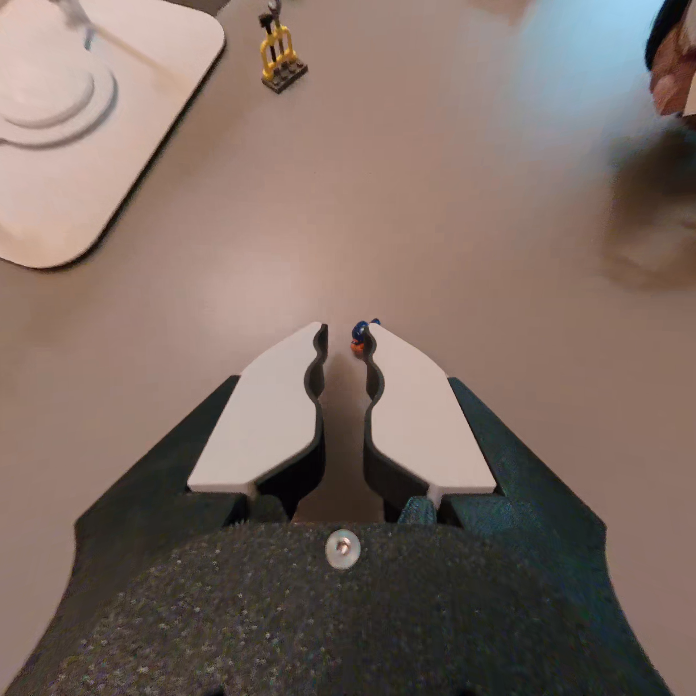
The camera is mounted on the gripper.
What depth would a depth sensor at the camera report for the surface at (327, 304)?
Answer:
~6.7 inches
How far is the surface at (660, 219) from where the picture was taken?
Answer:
~7.4 inches
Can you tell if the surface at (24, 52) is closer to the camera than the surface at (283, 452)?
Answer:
no
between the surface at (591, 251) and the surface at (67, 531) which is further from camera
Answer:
the surface at (591, 251)
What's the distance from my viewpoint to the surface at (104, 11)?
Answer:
~8.7 inches
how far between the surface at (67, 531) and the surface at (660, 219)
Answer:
~14.9 inches
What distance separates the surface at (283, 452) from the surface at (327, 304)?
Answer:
~4.5 inches
